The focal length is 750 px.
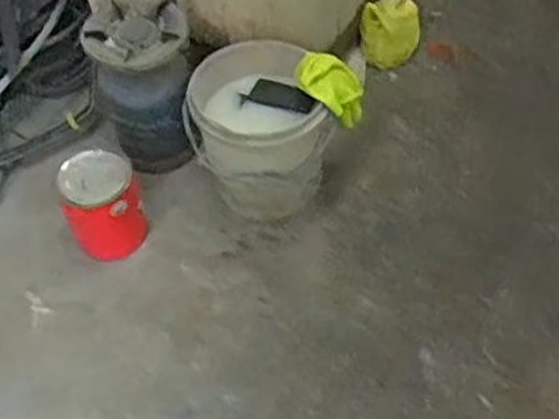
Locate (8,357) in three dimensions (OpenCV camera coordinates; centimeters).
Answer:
(-55.0, 30.0, 157.7)

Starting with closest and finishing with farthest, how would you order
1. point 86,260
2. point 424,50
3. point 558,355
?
point 558,355, point 86,260, point 424,50

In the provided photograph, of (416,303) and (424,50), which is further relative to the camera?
(424,50)

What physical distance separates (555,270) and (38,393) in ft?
3.549

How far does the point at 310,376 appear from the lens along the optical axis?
1491mm

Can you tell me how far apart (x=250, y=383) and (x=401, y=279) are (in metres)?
0.396

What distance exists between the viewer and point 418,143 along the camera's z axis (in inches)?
72.20

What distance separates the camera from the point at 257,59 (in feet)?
5.161

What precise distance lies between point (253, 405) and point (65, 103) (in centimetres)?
85.9

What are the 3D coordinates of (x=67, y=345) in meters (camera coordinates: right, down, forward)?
(-0.429, 0.275, 1.562)

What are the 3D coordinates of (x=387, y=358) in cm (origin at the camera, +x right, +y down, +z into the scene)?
(21.5, 29.7, 149.1)

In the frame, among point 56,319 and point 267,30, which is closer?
point 56,319

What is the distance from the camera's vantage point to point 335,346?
1516 millimetres

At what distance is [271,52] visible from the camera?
1567 millimetres

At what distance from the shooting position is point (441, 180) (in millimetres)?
1775

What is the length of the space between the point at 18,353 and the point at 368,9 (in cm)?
114.1

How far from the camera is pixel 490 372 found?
56.93 inches

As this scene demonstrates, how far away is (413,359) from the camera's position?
58.33 inches

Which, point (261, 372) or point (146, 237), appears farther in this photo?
point (146, 237)

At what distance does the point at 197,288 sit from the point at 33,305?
1.099 feet

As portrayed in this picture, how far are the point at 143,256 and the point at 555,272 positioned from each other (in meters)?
0.887

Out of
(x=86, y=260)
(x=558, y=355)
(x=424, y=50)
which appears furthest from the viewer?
(x=424, y=50)

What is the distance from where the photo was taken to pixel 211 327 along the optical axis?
1.536 m
